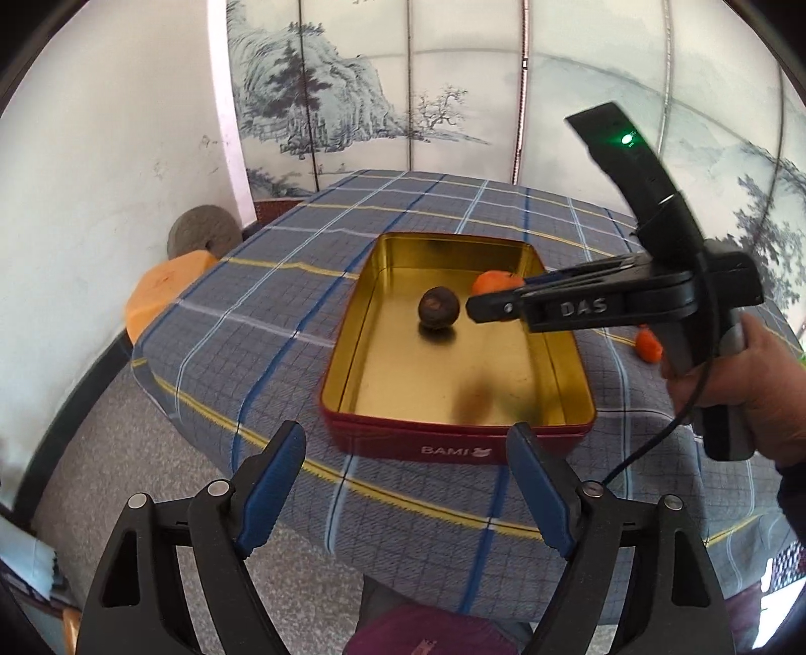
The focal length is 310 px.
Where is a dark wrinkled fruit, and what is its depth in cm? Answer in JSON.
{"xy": [438, 310], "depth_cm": 27.7}
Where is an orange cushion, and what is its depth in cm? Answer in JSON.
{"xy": [169, 278], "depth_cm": 70.2}
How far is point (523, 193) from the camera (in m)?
0.604
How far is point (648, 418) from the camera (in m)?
0.199
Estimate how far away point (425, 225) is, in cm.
45.9
